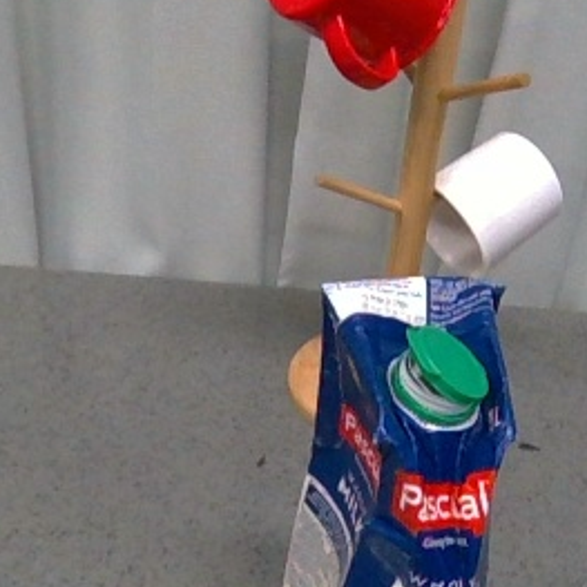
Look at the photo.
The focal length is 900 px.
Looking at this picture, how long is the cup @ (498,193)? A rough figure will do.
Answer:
9 centimeters
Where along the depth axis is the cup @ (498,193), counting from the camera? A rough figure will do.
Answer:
52 centimeters
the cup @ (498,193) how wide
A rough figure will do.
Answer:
6 centimeters
